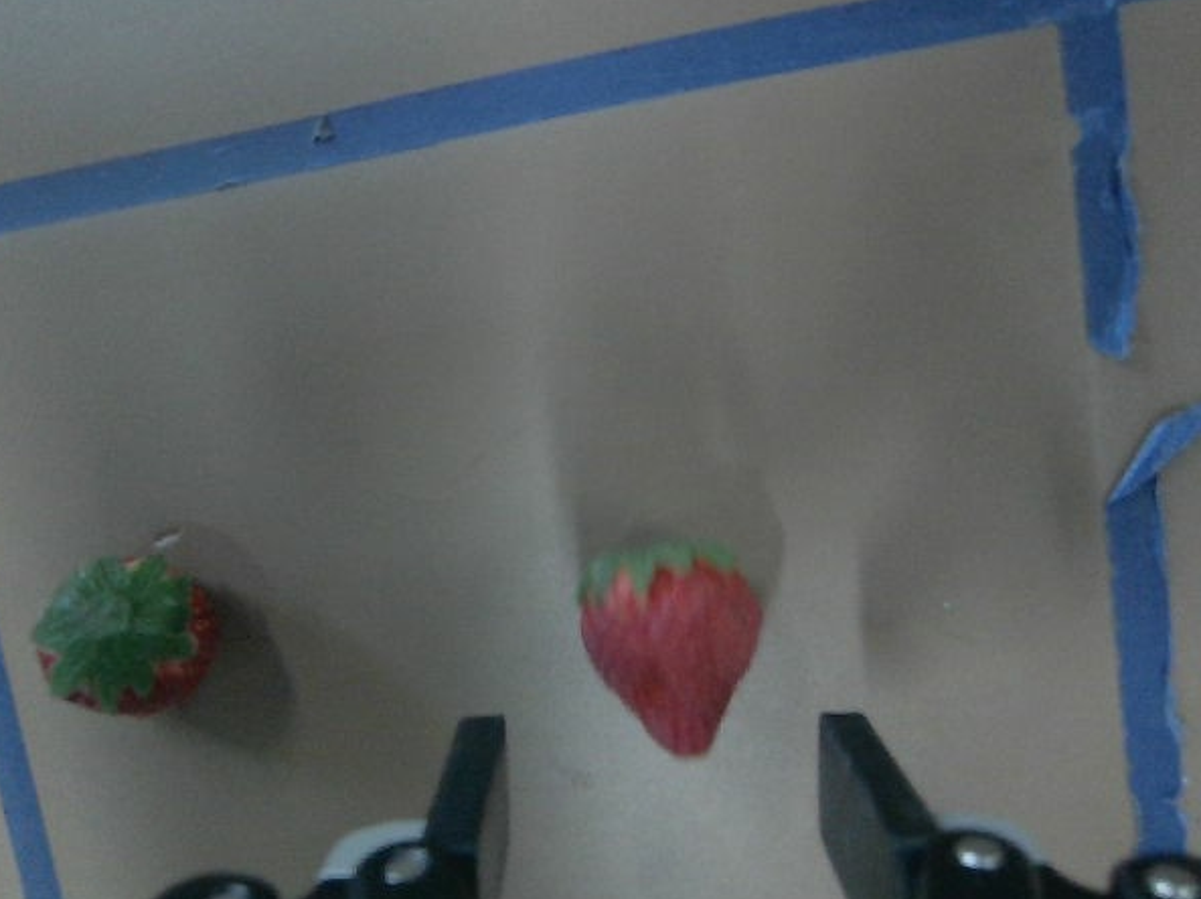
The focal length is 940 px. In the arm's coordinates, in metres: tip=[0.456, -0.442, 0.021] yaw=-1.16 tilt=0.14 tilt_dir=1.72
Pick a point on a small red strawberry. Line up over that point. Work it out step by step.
Small red strawberry: pixel (671, 616)
Where the gripper would land: (664, 748)
Offset right in the picture ≈ 0.002 m
Offset up in the picture ≈ 0.024 m
Picture right, in the arm's axes = (cos(yaw), sin(yaw)) = (cos(-1.16), sin(-1.16)) = (0.399, -0.917)
Picture up, in the arm's axes = (-sin(yaw), cos(yaw)) = (0.917, 0.399)
Move = offset right · picture right + offset up · picture up = 0.002 · (0.399, -0.917) + 0.024 · (0.917, 0.399) = (0.023, 0.008) m
Target = tip + move = (0.456, -0.442) + (0.023, 0.008) = (0.479, -0.434) m
Distance to move = √(0.023² + 0.008²) = 0.024 m
Lined up already (within 0.02 m)? 0.024 ≥ 0.02, so no
